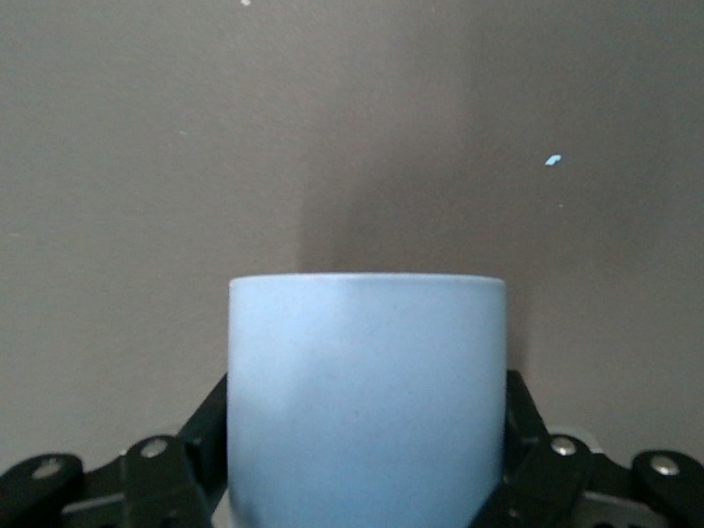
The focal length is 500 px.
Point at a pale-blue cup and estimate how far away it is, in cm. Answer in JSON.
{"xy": [365, 391], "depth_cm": 9.6}
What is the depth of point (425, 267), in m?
0.225
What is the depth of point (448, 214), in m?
0.226
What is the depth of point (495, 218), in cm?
22.7
